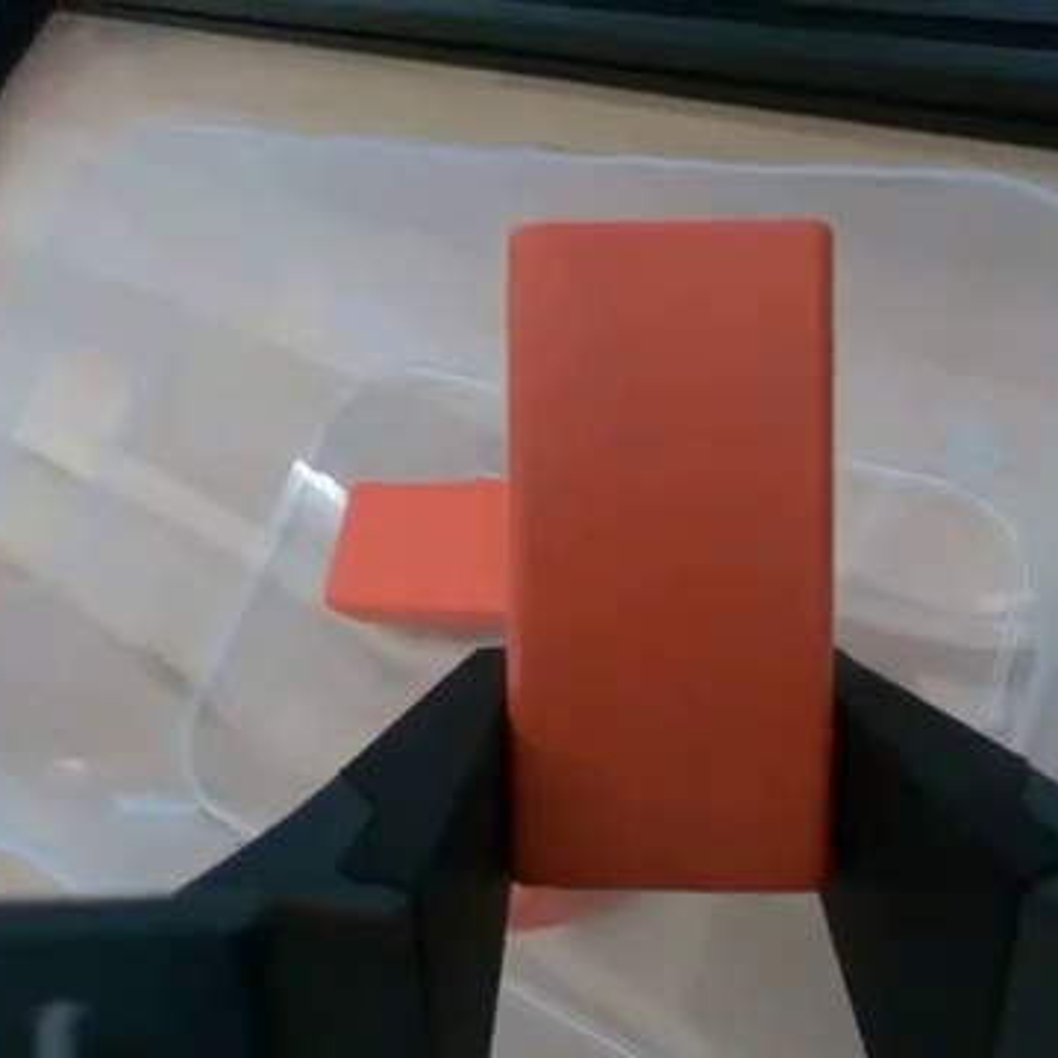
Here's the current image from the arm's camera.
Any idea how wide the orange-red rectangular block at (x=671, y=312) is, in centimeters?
I'd estimate 2.8 centimeters.
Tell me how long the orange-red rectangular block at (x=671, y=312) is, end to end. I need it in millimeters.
Approximately 59 millimeters.
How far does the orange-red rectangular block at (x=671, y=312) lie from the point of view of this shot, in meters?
Maybe 0.085 meters.
